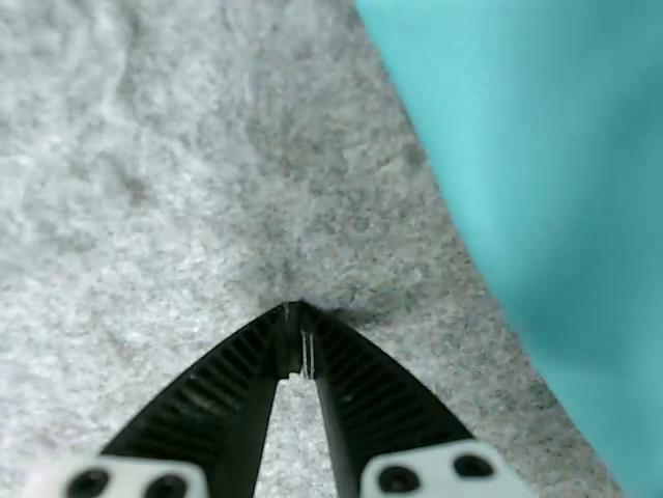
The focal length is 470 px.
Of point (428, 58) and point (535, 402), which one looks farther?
point (535, 402)

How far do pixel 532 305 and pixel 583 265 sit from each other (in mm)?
17

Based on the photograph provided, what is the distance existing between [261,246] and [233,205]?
1.4 centimetres

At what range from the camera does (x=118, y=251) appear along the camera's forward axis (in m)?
0.13

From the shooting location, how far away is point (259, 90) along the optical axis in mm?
106

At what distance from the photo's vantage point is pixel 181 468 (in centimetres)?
7.1

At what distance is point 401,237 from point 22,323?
0.11 m

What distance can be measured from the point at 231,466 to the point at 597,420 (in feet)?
0.38

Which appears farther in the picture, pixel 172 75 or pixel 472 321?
pixel 472 321

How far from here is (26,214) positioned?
0.395 feet

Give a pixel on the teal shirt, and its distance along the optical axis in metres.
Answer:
(539, 208), 0.115 metres

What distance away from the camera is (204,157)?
11.4cm

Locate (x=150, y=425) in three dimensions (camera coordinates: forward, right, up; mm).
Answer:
(84, -30, -32)

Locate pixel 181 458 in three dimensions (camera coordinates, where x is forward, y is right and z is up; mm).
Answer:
(78, -23, -35)

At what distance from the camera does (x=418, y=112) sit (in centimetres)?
10.8

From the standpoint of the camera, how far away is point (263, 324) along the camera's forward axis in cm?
11.9

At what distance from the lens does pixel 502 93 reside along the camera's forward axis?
4.08 inches

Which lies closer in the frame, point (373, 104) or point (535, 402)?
point (373, 104)

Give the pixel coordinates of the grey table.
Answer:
[125,156]
